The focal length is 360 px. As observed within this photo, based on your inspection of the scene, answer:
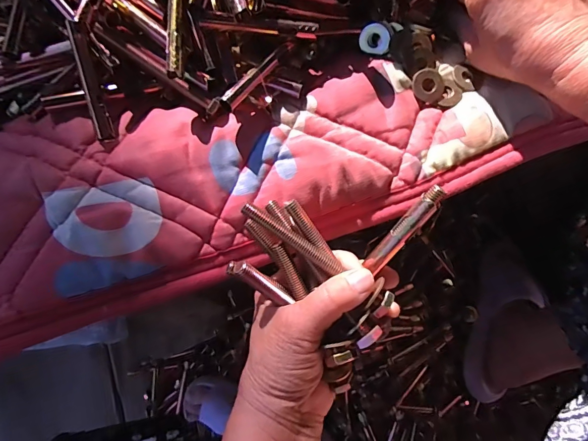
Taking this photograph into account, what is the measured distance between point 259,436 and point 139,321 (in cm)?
45.4

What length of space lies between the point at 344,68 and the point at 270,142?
8.6 centimetres

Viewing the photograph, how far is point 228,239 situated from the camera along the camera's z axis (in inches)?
10.24

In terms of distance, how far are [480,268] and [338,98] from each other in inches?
17.71

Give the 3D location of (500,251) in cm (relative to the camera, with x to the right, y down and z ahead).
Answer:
(34.2, 5.1, 60.0)

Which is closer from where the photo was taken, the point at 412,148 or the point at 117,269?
the point at 117,269

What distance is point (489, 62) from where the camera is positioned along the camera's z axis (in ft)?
0.868

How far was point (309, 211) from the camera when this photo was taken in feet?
0.873

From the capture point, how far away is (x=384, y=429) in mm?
521

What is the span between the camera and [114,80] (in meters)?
0.265

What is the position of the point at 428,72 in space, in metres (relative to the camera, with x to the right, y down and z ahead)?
(0.104, -0.115, 0.281)

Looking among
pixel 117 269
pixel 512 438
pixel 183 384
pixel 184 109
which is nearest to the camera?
pixel 117 269

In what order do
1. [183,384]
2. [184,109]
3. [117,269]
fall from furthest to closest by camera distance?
1. [183,384]
2. [184,109]
3. [117,269]

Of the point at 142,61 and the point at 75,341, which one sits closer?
the point at 142,61

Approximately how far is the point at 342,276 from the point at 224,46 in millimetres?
186

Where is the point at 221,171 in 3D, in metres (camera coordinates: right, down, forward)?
(-0.051, -0.034, 0.256)

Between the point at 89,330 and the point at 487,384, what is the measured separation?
598 millimetres

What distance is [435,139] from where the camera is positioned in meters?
0.277

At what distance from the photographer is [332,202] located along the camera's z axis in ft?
0.878

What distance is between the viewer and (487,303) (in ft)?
1.776

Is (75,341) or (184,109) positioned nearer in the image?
(184,109)

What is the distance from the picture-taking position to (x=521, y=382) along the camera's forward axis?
0.492 meters

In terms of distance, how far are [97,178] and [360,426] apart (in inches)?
19.31
